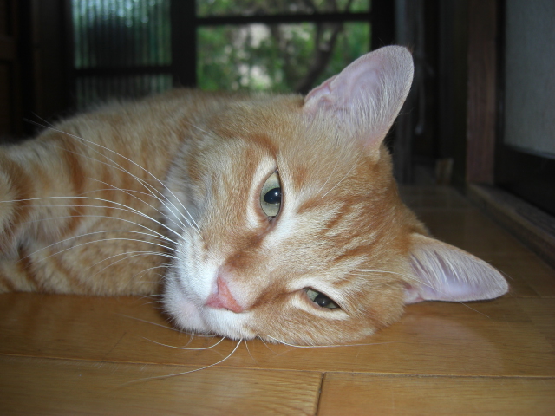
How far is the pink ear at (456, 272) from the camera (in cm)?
28.7
